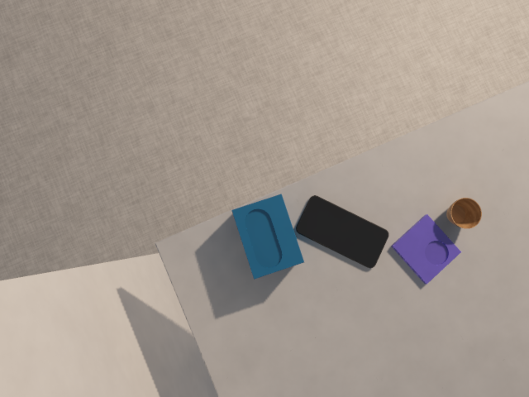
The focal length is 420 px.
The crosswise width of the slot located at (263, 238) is 1.5 inches.
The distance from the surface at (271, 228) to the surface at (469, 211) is 12.9 inches.
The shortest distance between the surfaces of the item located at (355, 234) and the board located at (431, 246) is 0.4 inches.
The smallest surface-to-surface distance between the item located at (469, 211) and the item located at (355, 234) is 3.8 inches.
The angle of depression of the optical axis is 85°.
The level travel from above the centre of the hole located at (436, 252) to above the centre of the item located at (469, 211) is 2.9 inches.
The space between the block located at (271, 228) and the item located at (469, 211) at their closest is 9.6 inches.
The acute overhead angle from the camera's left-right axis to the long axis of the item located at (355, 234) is 26°.
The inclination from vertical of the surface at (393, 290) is 90°.
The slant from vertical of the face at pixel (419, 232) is 90°.
